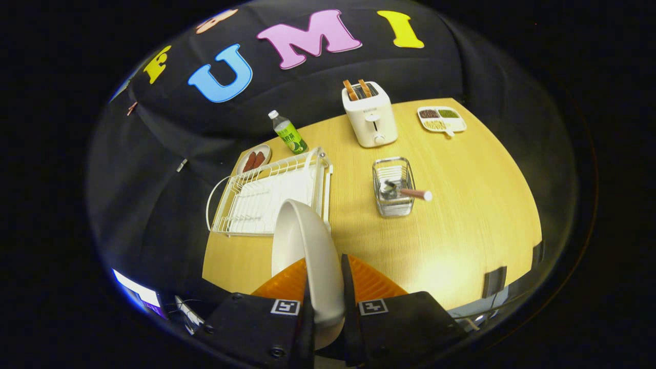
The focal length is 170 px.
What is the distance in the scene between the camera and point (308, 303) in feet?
0.24

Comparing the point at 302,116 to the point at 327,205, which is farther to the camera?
the point at 302,116

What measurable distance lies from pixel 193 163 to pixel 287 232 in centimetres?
105.9

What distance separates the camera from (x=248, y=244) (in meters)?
0.45

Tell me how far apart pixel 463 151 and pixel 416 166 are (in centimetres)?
15.5

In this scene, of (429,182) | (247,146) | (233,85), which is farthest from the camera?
(247,146)

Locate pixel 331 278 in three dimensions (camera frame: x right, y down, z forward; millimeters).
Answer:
(0, 63, 93)

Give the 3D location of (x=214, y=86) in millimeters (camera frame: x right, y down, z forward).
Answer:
(-559, -570, 485)

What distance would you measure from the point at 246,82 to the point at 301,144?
46.4cm

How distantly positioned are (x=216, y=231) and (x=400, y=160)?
0.59 meters

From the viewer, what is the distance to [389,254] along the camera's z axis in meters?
0.29

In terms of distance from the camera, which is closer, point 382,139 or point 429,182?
point 429,182

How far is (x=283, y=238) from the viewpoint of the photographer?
0.23 meters

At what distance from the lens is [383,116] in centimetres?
37.3

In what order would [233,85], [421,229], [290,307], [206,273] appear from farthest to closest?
[233,85] > [206,273] > [421,229] > [290,307]

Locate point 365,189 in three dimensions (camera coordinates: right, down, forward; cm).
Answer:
(8.0, -0.4, 40.4)

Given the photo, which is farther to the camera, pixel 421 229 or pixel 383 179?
pixel 383 179

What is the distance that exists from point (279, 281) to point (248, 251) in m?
0.43

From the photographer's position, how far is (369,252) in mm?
309

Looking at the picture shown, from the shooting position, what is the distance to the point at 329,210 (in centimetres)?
40.8

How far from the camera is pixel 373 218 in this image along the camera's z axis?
351mm

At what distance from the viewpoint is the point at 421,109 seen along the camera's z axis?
1.570ft

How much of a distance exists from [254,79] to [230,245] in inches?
30.77
